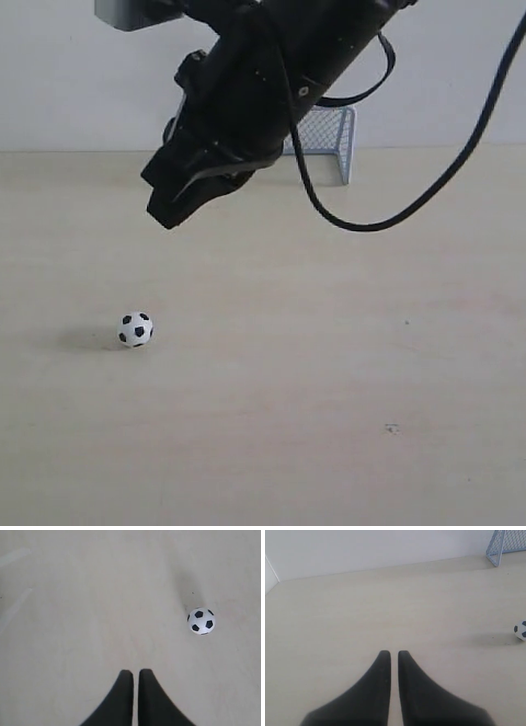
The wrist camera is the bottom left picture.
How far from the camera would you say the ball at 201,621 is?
30.9cm
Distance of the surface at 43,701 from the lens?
36.9cm
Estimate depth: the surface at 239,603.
33.7cm
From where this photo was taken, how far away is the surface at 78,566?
41.2cm
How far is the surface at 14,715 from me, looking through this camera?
37.5cm
